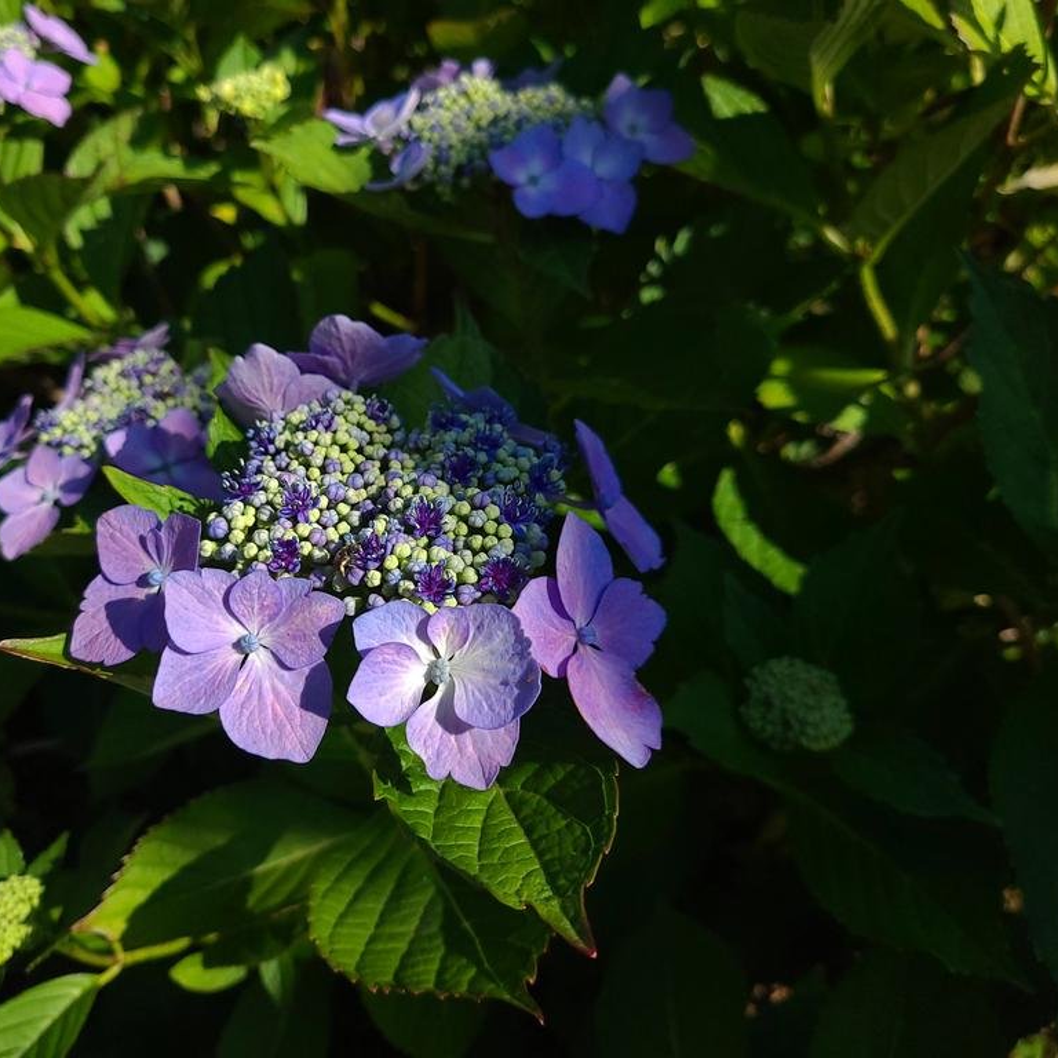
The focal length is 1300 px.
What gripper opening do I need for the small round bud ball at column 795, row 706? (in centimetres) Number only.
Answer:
2.7
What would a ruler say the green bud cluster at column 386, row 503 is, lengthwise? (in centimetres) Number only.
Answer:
7.9
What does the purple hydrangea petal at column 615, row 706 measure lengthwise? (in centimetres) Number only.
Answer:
2.8
